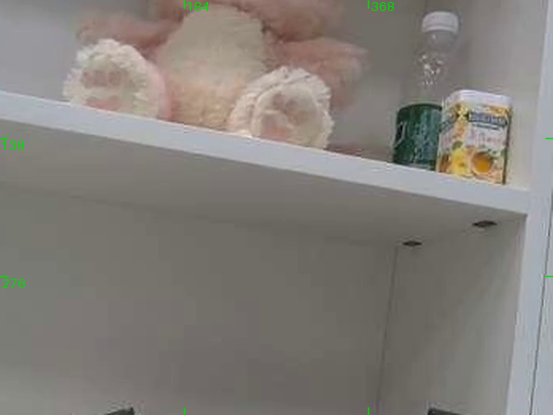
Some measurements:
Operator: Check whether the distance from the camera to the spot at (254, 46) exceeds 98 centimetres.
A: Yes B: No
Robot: B
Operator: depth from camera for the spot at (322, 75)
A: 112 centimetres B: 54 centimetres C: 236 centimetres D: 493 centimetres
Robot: B
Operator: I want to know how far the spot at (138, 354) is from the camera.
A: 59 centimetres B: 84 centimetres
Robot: A
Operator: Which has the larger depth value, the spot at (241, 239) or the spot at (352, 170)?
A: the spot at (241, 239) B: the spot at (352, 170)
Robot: A
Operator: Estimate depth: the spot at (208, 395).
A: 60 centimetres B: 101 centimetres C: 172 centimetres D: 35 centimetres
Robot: A
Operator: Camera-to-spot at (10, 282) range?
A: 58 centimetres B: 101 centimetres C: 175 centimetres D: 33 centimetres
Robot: A
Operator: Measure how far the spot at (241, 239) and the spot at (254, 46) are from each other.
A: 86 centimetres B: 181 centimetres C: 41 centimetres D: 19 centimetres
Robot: D
